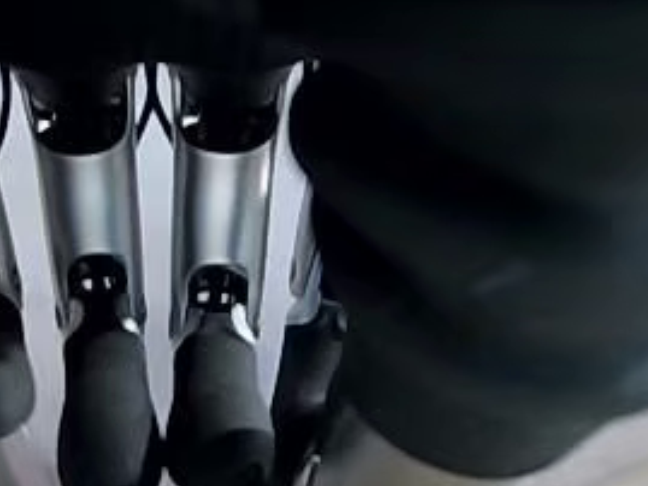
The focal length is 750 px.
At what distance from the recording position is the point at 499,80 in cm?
5.3

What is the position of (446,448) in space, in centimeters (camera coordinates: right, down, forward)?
(1.5, 2.5, 9.2)

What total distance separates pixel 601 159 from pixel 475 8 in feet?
0.06

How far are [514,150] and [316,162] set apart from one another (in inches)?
0.73

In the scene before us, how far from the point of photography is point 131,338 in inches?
5.49

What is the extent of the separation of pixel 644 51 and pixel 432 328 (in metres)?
0.04

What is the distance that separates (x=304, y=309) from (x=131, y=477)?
0.138 feet

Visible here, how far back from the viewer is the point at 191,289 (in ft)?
0.45

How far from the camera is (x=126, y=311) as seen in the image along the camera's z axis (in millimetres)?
141

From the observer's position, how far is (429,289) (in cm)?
7.4

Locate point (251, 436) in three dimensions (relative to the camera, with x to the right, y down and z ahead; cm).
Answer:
(-1.2, 3.2, 12.4)

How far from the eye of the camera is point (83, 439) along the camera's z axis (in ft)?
0.40

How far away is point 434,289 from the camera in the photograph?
7.3 cm

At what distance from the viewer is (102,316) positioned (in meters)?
0.14

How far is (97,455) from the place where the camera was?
121 mm

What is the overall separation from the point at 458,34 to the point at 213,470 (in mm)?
93

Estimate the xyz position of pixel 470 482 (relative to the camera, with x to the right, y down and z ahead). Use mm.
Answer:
(19, 30, 97)
